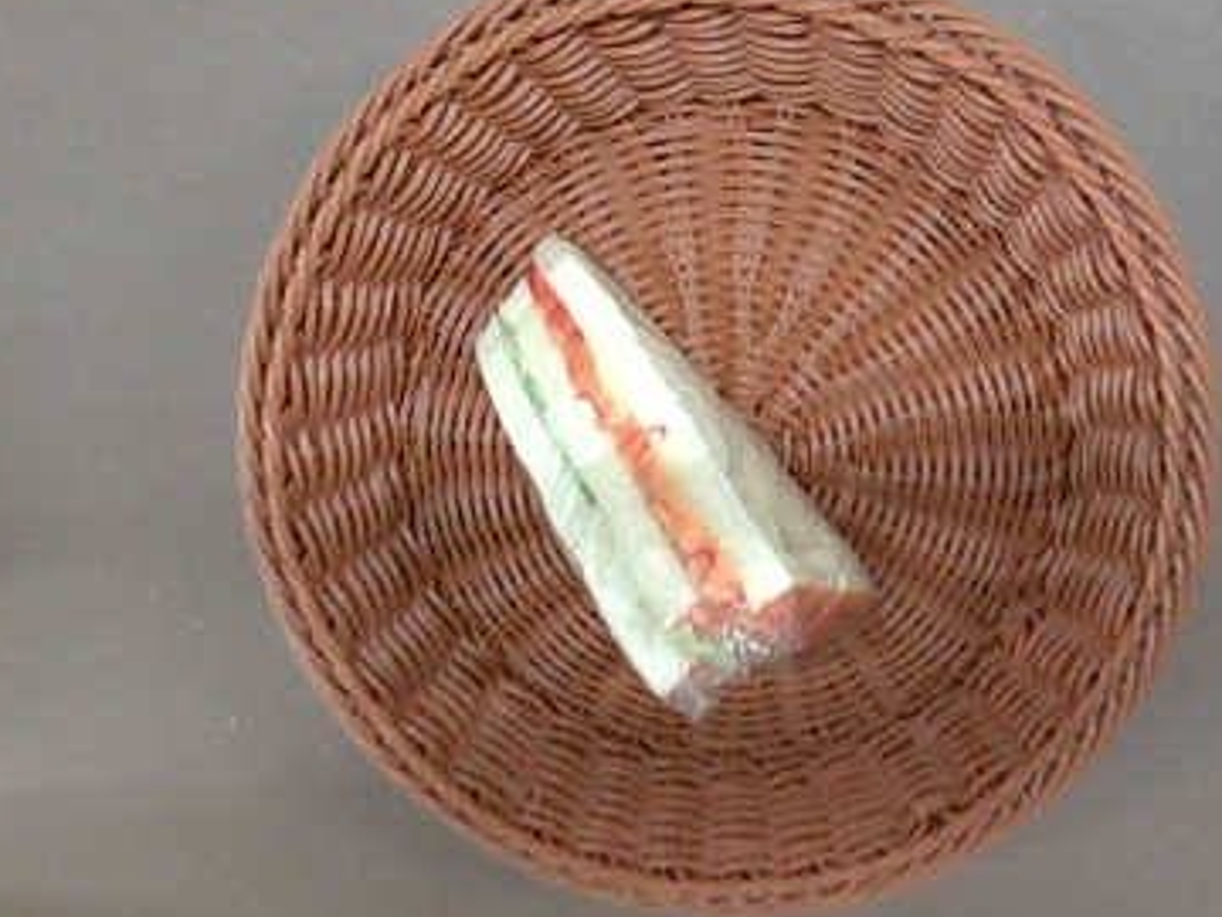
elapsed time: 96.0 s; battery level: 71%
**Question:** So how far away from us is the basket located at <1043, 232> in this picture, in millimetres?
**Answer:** 390

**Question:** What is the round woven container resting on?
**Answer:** A plain grey surface

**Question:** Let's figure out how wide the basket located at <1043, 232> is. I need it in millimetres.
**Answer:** 289

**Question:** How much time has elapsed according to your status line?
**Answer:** 96.0 s

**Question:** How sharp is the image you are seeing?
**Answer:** The image is a little soft and blurry, with fine details smeared.

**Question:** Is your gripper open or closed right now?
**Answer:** I can't tell, because no part of the gripper is visible in the view.

